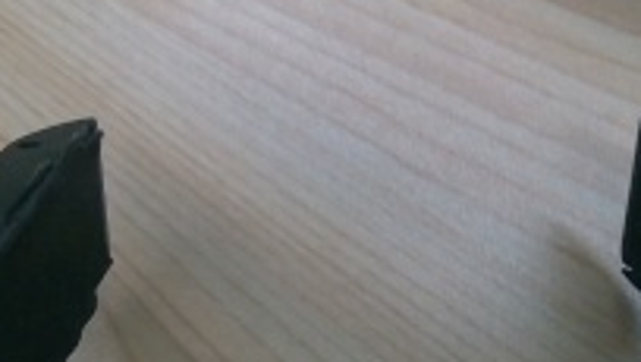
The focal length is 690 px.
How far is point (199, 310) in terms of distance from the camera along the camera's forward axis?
0.359 ft

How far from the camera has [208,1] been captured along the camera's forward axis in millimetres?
132

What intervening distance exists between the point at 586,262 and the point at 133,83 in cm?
8.4

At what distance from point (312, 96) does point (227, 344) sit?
0.045 metres

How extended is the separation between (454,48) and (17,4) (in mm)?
86

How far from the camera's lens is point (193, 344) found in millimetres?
107

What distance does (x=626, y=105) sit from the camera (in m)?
0.124

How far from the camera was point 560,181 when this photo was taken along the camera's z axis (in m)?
0.118

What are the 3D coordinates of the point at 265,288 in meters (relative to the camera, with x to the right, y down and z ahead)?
(-0.009, 0.017, 0.111)

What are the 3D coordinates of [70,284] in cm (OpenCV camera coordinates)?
(-2.9, 1.2, 8.0)

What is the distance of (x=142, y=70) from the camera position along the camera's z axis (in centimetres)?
12.6

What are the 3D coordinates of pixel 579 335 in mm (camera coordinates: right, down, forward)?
(40, 23, 108)

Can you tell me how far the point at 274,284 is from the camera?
4.38 inches

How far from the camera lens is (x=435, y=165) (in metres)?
0.119

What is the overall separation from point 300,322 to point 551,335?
38 millimetres

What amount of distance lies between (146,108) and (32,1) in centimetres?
3.5

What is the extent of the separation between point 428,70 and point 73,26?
69 mm

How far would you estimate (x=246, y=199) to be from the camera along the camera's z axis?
11.7cm
